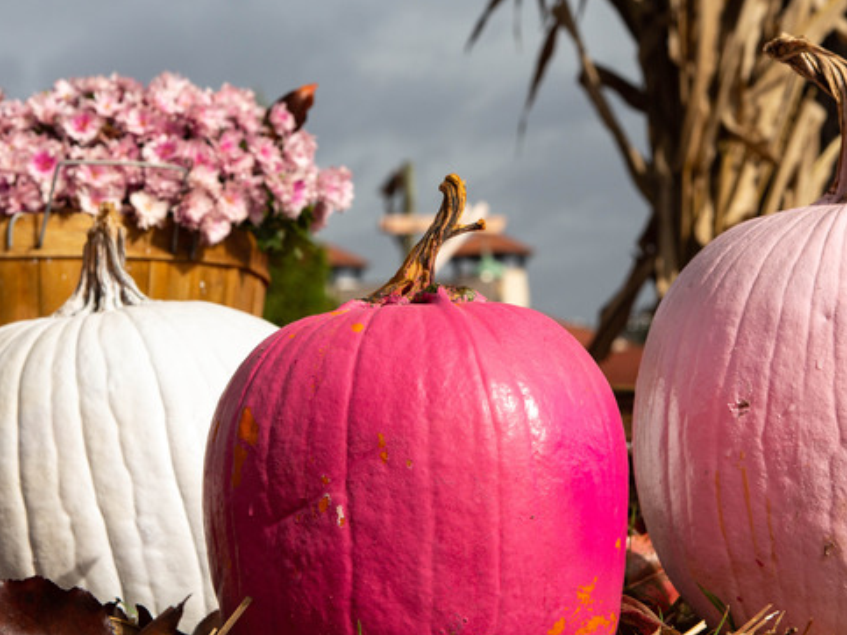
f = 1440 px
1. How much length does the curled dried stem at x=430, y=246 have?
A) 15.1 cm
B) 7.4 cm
B) 7.4 cm
